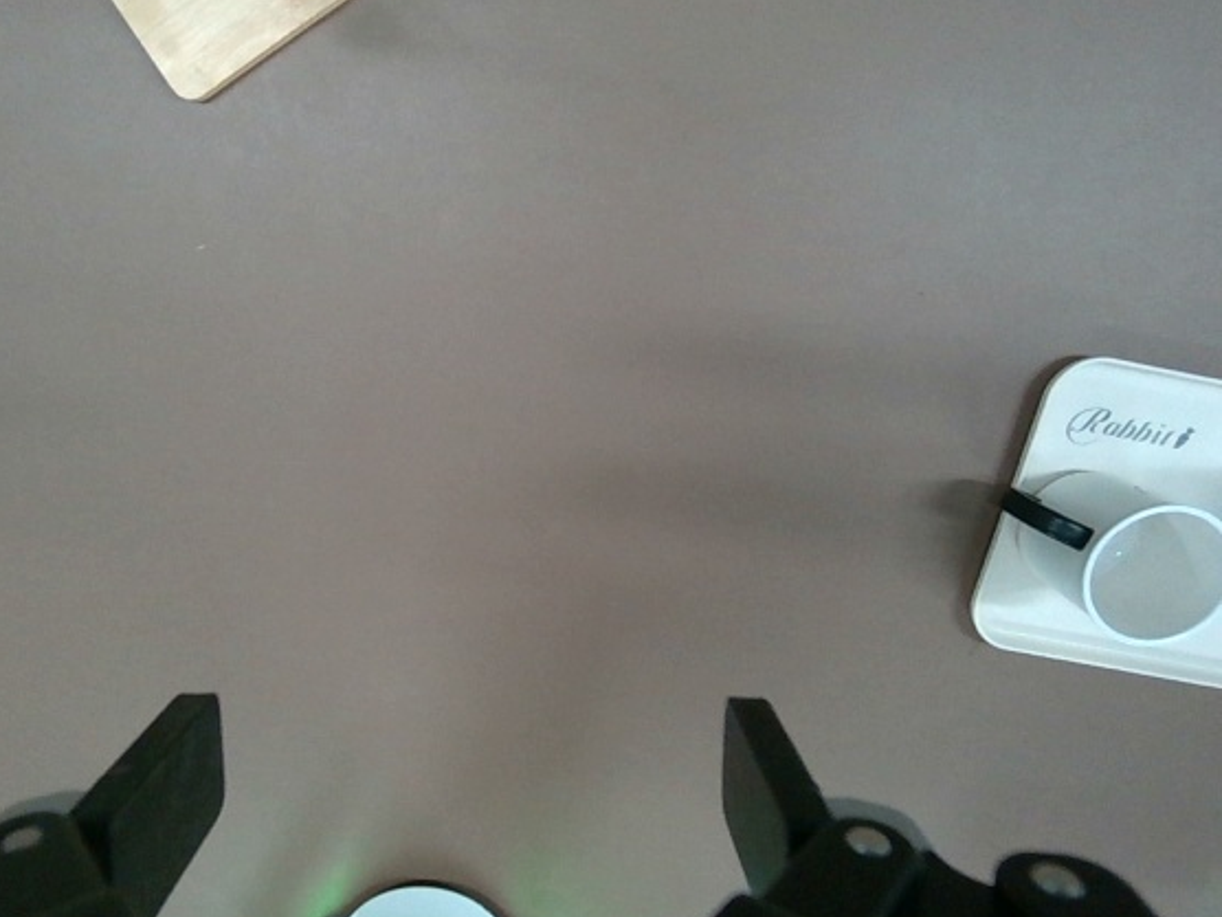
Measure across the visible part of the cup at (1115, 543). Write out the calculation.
Real size ~ 9.0 cm
Edges: (1090, 614), (1136, 485)
Apparent size = sqrt((1136 - 1090)**2 + (614 - 485)**2) = 137 px
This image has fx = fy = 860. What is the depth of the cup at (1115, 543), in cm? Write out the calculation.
Depth = focal length * real size / apparent size = 860 * 9.0 / 137 = 56.5 cm
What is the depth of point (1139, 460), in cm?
59.5
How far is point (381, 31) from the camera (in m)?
0.537
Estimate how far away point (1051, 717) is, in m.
0.646
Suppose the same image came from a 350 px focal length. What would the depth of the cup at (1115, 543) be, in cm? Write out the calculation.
Depth = focal length * real size / apparent size = 350 * 9.0 / 137 = 23.0 cm
